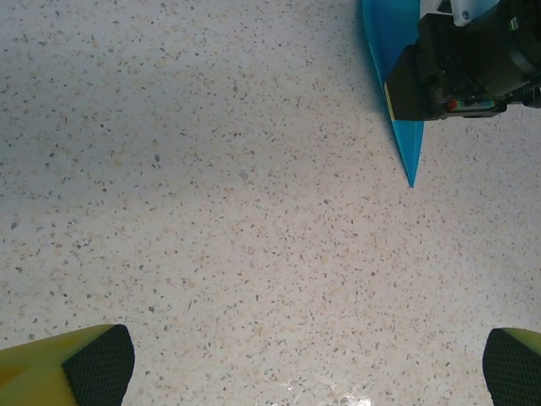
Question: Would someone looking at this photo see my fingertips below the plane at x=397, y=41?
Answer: Yes.

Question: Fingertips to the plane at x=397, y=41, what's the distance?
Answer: Estimated at 33.8 centimeters.

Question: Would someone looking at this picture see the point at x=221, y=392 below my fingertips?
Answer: Yes.

